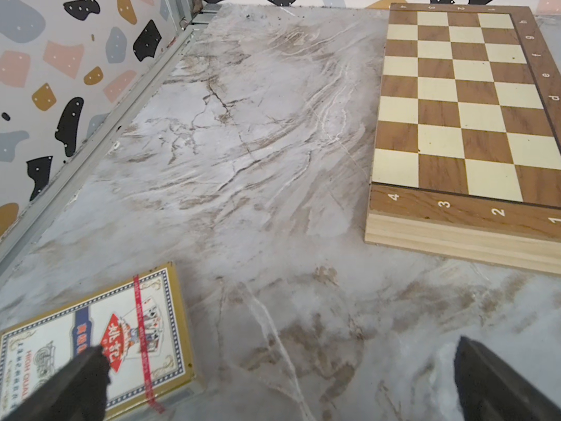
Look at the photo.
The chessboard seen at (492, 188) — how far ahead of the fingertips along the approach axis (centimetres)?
Around 9.6 centimetres.
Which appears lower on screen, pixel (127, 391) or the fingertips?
Pixel (127, 391).
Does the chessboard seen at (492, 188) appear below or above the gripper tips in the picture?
Above.
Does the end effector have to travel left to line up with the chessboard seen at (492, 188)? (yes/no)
No.
